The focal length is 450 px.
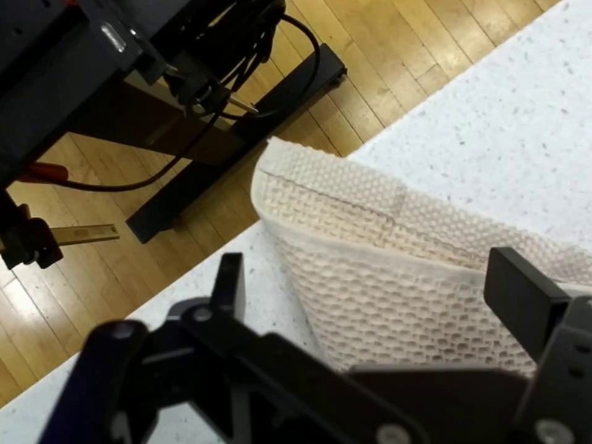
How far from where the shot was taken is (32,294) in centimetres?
116.9

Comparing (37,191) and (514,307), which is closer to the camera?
(514,307)

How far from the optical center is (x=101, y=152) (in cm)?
112.7

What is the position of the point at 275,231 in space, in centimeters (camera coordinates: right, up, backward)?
(-0.9, -0.4, -18.4)

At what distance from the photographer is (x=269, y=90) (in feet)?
3.229

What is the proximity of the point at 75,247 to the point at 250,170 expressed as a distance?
503 mm

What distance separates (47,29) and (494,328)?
301 mm

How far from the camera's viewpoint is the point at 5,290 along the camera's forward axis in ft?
3.867

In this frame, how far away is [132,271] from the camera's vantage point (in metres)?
1.131

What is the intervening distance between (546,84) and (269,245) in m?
0.137

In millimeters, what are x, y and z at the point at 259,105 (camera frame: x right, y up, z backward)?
(-82, 259, -989)

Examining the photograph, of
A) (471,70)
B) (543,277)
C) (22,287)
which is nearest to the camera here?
(543,277)

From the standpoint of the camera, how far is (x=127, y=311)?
3.738 ft

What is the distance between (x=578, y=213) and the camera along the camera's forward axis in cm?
19.2

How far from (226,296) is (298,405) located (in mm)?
51

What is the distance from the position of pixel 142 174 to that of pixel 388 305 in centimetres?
103.7

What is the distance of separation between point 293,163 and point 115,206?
1035 mm

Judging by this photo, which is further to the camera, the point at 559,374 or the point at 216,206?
the point at 216,206

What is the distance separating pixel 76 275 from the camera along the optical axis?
115.0cm

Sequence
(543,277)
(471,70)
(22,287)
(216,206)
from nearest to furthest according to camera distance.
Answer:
(543,277)
(471,70)
(216,206)
(22,287)

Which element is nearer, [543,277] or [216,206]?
[543,277]

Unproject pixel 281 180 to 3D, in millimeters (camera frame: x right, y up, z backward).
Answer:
(-7, 18, -198)

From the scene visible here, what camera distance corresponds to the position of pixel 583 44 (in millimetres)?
188
